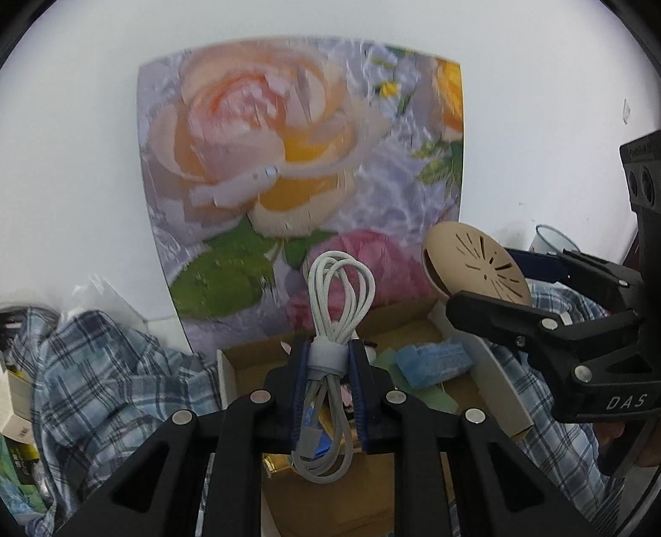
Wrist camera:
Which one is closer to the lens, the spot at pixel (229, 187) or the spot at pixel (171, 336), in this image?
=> the spot at pixel (229, 187)
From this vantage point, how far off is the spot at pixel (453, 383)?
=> 22.6 cm
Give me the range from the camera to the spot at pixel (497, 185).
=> 32.8 cm
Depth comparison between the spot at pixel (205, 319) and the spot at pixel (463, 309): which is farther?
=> the spot at pixel (205, 319)
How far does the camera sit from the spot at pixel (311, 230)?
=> 21.8 cm
